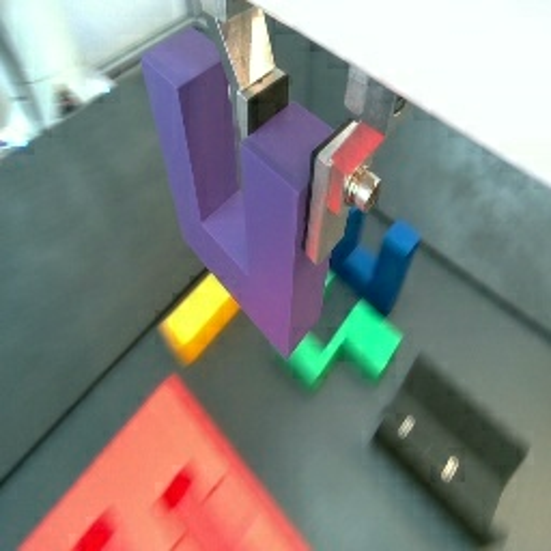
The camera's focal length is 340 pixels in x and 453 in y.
- Depth estimate for the point at <207, 136>, please. (in centimetres) Answer in JSON.
- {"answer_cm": 18.2}
- So how far away from us is the point at <401, 323> in this picture (centimetres)? Answer in JSON.
- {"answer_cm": 44.0}
- Estimate the real-world distance between the point at <130, 356> and the point at <257, 33>. (in centimetres) Answer in JSON.
- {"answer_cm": 36.7}
- What's the distance to the point at <132, 57> from the camera position (centimetres)? Answer in JSON.
- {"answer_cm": 78.5}
- From where this photo was taken, how far away is the point at <130, 356> (centimetres)? Answer in JSON.
- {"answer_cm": 42.2}
- How far away does the point at <224, 31> sit from the point where this was shot (centimetres)? Answer in JSON.
- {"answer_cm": 12.2}
